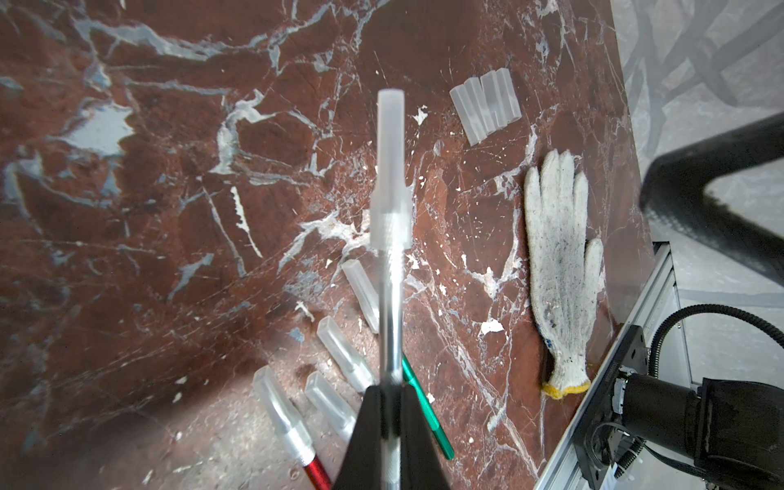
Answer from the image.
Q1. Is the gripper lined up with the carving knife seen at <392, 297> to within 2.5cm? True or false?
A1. false

